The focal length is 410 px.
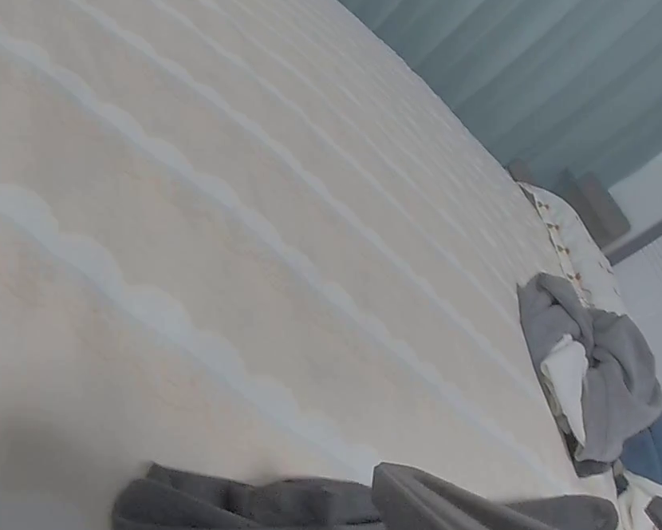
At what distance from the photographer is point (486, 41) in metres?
1.299

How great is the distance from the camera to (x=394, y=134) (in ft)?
1.638

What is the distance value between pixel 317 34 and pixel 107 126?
46.5 cm

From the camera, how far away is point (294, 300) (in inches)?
7.69

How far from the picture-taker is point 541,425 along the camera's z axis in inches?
15.52

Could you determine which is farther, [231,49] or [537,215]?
[537,215]

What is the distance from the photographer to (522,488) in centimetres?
29.7

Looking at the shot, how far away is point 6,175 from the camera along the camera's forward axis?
11.1 centimetres

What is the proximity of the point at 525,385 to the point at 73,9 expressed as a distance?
0.475 metres

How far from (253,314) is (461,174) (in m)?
0.588

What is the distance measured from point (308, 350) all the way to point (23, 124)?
0.154 m

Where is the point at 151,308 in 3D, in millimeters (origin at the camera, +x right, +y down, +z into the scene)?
(-61, 15, 133)

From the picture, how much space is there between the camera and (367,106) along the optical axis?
19.16 inches

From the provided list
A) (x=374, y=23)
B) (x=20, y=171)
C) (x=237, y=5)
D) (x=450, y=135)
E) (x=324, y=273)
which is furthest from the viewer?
(x=374, y=23)

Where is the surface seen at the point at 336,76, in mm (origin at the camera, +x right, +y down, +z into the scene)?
(15, -216, 468)

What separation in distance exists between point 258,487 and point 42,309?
0.092 metres

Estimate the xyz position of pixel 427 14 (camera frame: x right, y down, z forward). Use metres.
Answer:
(0.351, -0.774, 1.250)

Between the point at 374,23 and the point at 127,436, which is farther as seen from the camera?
the point at 374,23

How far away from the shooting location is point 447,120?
95.2cm

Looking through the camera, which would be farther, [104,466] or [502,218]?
[502,218]

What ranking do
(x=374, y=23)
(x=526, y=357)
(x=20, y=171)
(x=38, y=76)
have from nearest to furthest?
(x=20, y=171) < (x=38, y=76) < (x=526, y=357) < (x=374, y=23)

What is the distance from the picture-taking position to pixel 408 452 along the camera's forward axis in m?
0.207

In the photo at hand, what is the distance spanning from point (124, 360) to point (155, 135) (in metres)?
0.116
